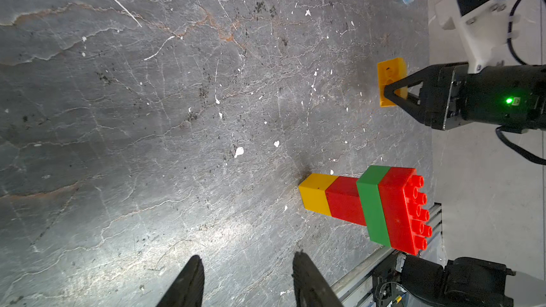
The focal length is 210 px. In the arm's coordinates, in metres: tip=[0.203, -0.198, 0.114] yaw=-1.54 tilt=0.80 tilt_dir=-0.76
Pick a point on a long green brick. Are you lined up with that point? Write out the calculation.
Long green brick: pixel (368, 182)
Spot straight below the gripper: (176, 219)
Offset right in the image ≈ 0.142 m
Offset up in the image ≈ 0.027 m
Image right, in the arm's axes = (cos(yaw), sin(yaw)) = (cos(-1.54), sin(-1.54)) = (0.031, -1.000)
Image up, in the arm's axes = (-sin(yaw), cos(yaw)) = (1.000, 0.031)
Move = offset right × image right + offset up × image up = 0.142 × (0.031, -1.000) + 0.027 × (1.000, 0.031) = (0.031, -0.141) m
New position = tip + move = (0.203, -0.198) + (0.031, -0.141) = (0.234, -0.339) m
Distance to move = √(0.031² + (-0.141)²) = 0.144 m
Lined up (within 0.02 m)? 0.144 ≥ 0.02, so no
